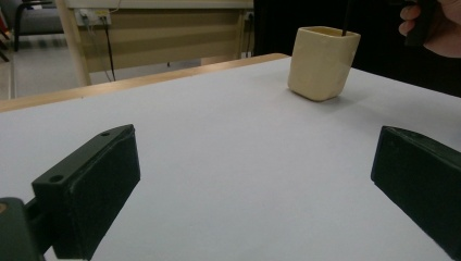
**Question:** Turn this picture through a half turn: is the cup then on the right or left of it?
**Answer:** Left.

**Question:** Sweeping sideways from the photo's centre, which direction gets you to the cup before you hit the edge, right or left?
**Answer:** Right.

